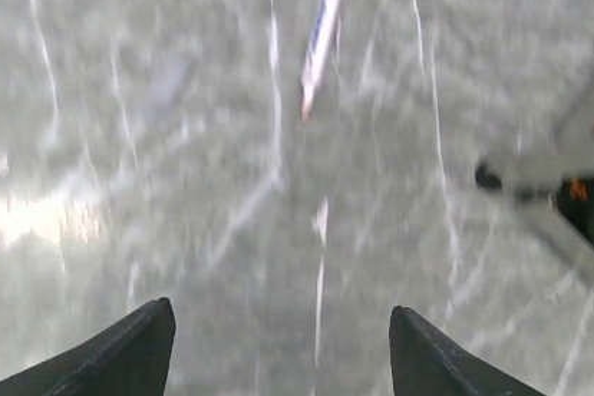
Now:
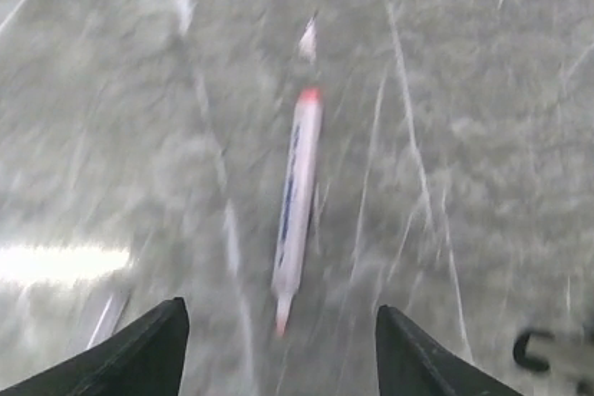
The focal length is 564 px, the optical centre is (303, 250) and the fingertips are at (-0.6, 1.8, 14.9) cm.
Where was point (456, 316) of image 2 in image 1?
[435, 138]
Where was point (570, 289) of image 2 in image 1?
[521, 136]
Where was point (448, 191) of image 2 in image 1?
[436, 41]
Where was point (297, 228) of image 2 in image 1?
[323, 43]
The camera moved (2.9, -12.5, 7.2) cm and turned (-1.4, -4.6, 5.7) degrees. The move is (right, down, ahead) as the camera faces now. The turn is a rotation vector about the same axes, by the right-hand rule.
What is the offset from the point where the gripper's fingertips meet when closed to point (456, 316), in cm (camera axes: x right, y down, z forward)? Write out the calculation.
Same point in image 1: (435, 138)
Lens distortion: small
With the camera's turn undone = (435, 138) rotated by (1.4, 4.6, -5.7) degrees = (472, 106)
Disparity in y = 106 - 316 = -210 px
Pixels from centre = 106 - 250 = -144 px
Depth = (focal length × move down - pixels from centre × move ahead) / disparity = (564 × (-12.5) - (-144) × 7.2) / (-210) = (-7050 - (-1036.8)) / (-210) = -6013.2 / (-210) = 28.6 cm
Right of the camera = (x - centre x) × depth / focal length = (456 - 303) × 28.6 / 564 = 7.8 cm
Down from the camera = (y - centre y) × depth / focal length = (316 - 250) × 28.6 / 564 = 3.3 cm
From the fingertips = (right, down, depth) - fingertips = (7.8, 3.3, 28.6) - (-0.6, 1.8, 14.9) = (8.4, 1.5, 13.7) cm
Between the fingers? no
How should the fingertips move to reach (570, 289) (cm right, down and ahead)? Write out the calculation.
Same point in image 1: (521, 136)
Lens distortion: small
With the camera's turn undone = (521, 136) rotated by (1.4, 4.6, -5.7) degrees = (562, 93)
Disparity in y = 93 - 289 = -196 px
Pixels from centre = 93 - 250 = -157 px
Depth = (focal length × move down - pixels from centre × move ahead) / disparity = (564 × (-12.5) - (-157) × 7.2) / (-196) = (-7050 - (-1130.4)) / (-196) = -5919.6 / (-196) = 30.2 cm
Right of the camera = (x - centre x) × depth / focal length = (570 - 303) × 30.2 / 564 = 14.3 cm
Down from the camera = (y - centre y) × depth / focal length = (289 - 250) × 30.2 / 564 = 2.1 cm
From the fingertips = (right, down, depth) - fingertips = (14.3, 2.1, 30.2) - (-0.6, 1.8, 14.9) = (14.9, 0.3, 15.3) cm
Between the fingers? no
